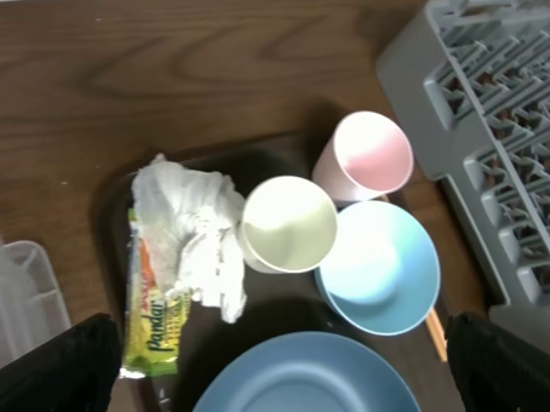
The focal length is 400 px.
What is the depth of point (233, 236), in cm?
34.9
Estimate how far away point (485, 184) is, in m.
0.40
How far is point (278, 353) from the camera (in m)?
0.32
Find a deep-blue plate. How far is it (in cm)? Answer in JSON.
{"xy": [309, 371], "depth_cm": 34.0}
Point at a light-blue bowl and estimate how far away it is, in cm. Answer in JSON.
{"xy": [379, 270], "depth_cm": 39.6}
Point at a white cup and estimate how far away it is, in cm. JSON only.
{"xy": [287, 228], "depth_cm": 31.5}
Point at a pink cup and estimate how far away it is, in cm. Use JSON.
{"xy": [364, 169], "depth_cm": 38.6}
